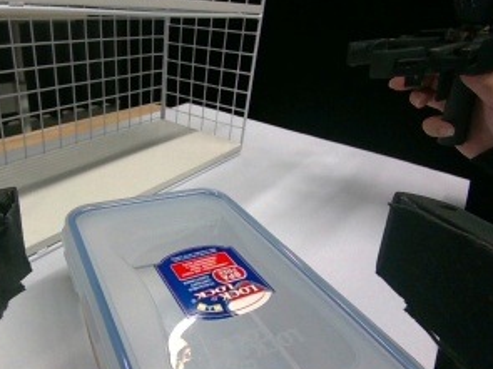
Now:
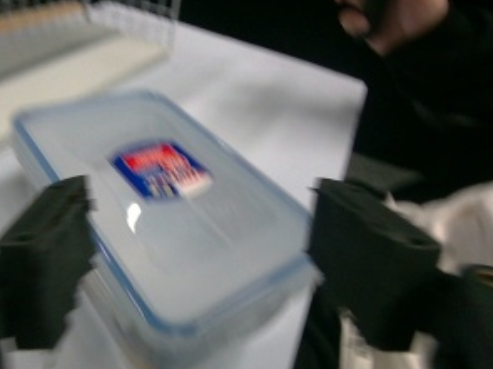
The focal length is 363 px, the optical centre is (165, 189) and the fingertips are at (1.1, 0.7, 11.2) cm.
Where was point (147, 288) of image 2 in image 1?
out of view
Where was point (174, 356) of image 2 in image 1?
out of view
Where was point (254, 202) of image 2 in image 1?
[328, 333]
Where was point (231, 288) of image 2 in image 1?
out of view
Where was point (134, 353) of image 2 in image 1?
out of view
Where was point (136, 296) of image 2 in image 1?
out of view
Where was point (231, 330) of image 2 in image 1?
out of view
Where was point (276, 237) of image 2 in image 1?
out of view
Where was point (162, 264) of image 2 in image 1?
out of view
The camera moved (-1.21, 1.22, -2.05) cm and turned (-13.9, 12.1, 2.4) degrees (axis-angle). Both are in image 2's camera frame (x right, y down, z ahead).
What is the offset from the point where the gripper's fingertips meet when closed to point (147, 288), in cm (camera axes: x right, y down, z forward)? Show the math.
Match in image 1: out of view, so can't triangulate
Depth by eye ≈ 15.2 cm
Right of the camera = (x - centre x) * depth / focal length = (147 - 165) * 15.2 / 363 = -0.8 cm
Down from the camera = (y - centre y) * depth / focal length = (288 - 189) * 15.2 / 363 = 4.1 cm
From the fingertips = (right, down, depth) - fingertips = (-0.8, 4.1, 15.2) - (1.1, 0.7, 11.2) = (-1.9, 3.4, 4.0) cm
Between the fingers? no
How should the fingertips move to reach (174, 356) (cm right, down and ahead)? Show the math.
Match in image 1: out of view, so can't triangulate
Depth by eye ≈ 13.9 cm
Right of the camera = (x - centre x) * depth / focal length = (174 - 165) * 13.9 / 363 = 0.3 cm
Down from the camera = (y - centre y) * depth / focal length = (356 - 189) * 13.9 / 363 = 6.4 cm
From the fingertips = (right, down, depth) - fingertips = (0.3, 6.4, 13.9) - (1.1, 0.7, 11.2) = (-0.8, 5.7, 2.7) cm
Between the fingers? no
